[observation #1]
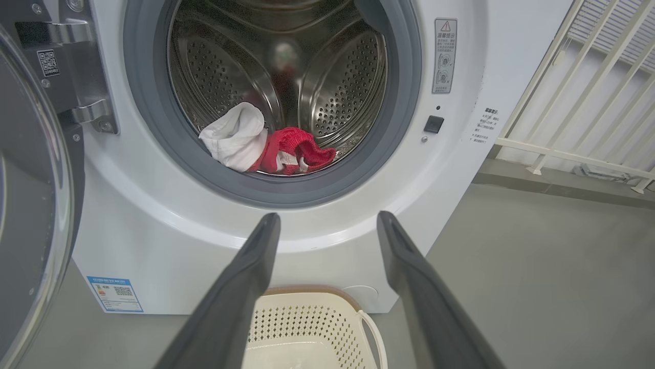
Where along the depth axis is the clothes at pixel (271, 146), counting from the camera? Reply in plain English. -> Estimated at 40.0 centimeters.
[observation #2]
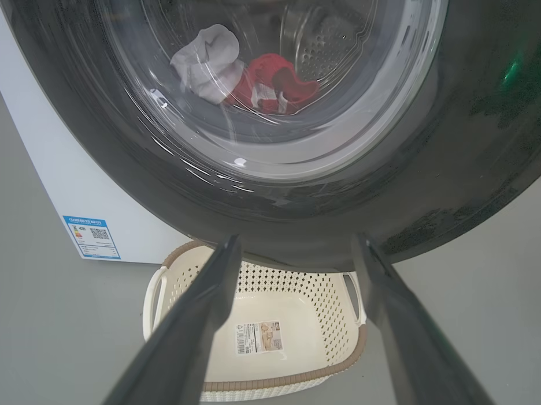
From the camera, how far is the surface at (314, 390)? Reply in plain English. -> Roughly 44.4 centimeters from the viewpoint.
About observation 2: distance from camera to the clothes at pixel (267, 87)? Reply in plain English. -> 40.9 centimeters, roughly.
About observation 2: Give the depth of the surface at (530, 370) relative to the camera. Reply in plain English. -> Estimated at 48.1 centimeters.
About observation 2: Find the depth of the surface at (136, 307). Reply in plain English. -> About 51.9 centimeters.
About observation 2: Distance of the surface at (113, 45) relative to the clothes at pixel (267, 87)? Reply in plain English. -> Straight line: 19.4 centimeters.
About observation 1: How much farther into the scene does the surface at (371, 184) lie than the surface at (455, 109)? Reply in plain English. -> The surface at (371, 184) is farther by 5.7 centimeters.
